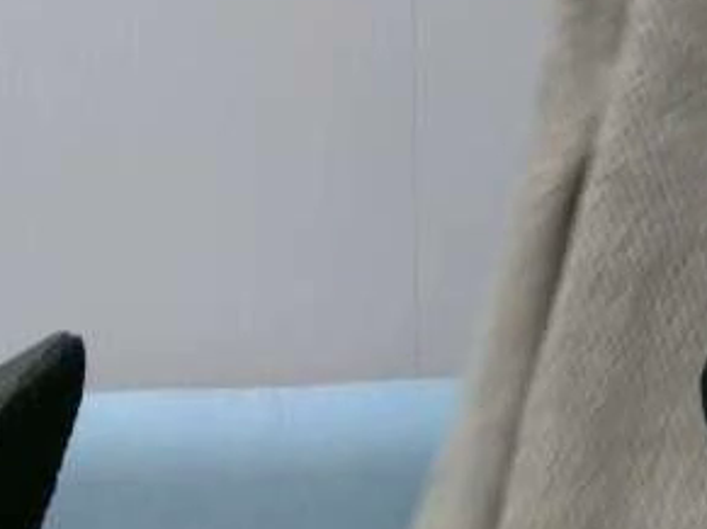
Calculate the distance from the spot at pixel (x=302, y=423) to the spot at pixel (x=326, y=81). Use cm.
approximately 22.7 cm
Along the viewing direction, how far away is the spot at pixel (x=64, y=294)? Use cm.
approximately 69.3 cm
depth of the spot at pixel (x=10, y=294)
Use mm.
approximately 691 mm
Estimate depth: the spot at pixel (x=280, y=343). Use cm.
approximately 70.7 cm
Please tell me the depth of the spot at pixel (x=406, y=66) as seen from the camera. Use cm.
approximately 69.8 cm
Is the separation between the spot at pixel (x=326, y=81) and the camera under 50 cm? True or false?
false
